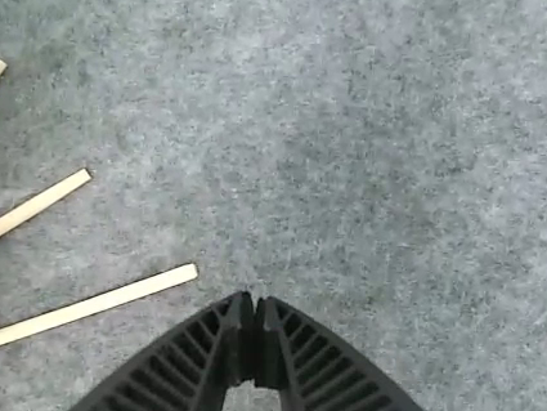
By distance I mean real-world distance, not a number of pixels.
[request] Tell me how far it is between the spot at pixel x=408, y=300 and the spot at pixel x=314, y=170.
[reply] From the spot at pixel x=408, y=300 to the spot at pixel x=314, y=170 it is 54 mm.
[request] From where this photo was taken, how far away is the spot at pixel x=112, y=16?
[reply] The camera sees the spot at pixel x=112, y=16 at a depth of 217 mm.
[request] distance between the spot at pixel x=388, y=3 and the spot at pixel x=101, y=208?
[reply] A string stretched from the spot at pixel x=388, y=3 to the spot at pixel x=101, y=208 would measure 125 mm.
[request] Could you estimate how far the spot at pixel x=407, y=339 is from the camera?
[reply] The spot at pixel x=407, y=339 has a depth from the camera of 191 mm.
[request] Estimate the camera's range to the spot at pixel x=314, y=170.
[reply] As far as I can tell, the spot at pixel x=314, y=170 is 202 mm from the camera.
[request] Guess how far the spot at pixel x=434, y=1 is from the lens.
[reply] The distance between the lens and the spot at pixel x=434, y=1 is 207 mm.
